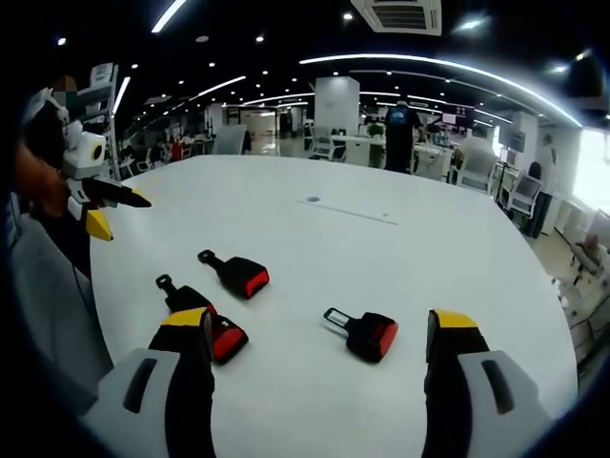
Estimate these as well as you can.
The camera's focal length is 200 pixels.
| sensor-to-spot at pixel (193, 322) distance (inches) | 2.9 |
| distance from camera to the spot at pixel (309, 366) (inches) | 6.8 |
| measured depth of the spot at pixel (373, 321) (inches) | 7.9 |
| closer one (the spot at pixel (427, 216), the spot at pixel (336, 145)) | spot at pixel (427, 216) |
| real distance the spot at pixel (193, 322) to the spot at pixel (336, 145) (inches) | 128.2 |
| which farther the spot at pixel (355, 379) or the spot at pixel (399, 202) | spot at pixel (399, 202) |
